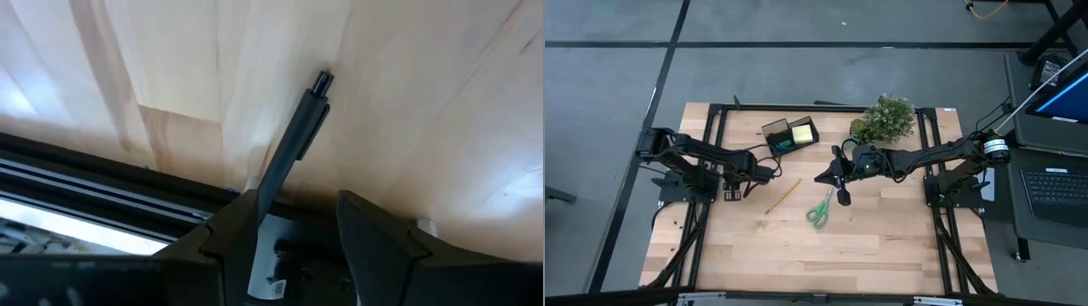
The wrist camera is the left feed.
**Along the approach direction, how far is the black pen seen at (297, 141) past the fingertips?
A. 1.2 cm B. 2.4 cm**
B

